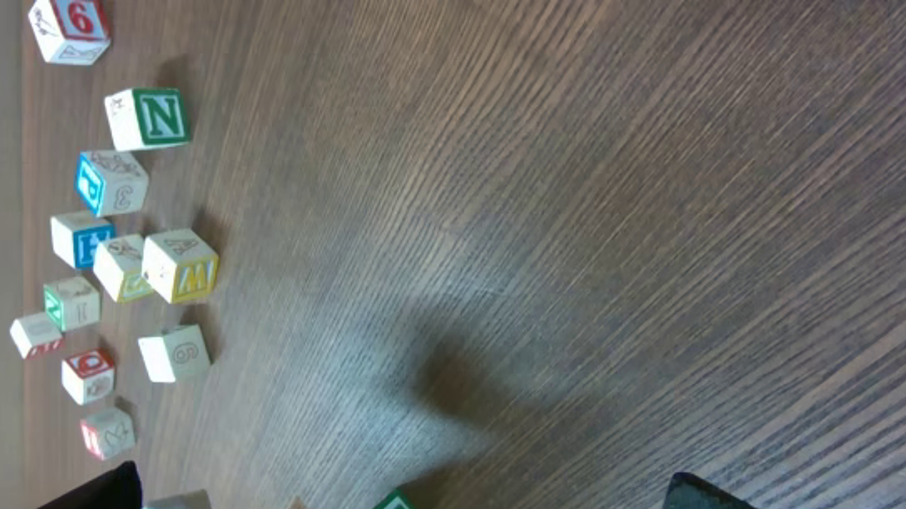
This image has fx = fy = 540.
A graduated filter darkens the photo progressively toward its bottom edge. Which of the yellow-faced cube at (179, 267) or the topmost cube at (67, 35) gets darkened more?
The yellow-faced cube
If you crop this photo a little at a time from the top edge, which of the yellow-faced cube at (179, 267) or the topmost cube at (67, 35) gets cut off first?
The topmost cube
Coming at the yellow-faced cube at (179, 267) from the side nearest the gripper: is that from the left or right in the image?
Right
